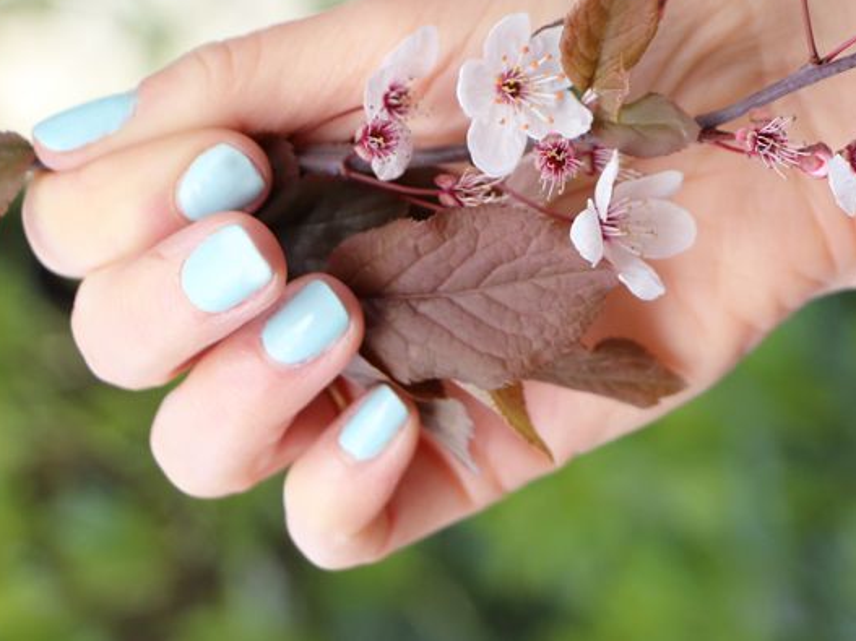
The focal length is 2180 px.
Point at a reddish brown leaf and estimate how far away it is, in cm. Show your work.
Pixel: (471, 296)
Opposite edges: (328, 270), (605, 296)
Apparent size = √((605 − 328)² + (296 − 270)²) = 278 px
Actual size ≈ 4.2 cm
Depth = focal length × actual size / apparent size = 2180 × 4.2 / 278 = 32.9 cm
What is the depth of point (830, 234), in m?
0.39
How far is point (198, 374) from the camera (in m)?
0.35
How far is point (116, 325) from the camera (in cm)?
34.5
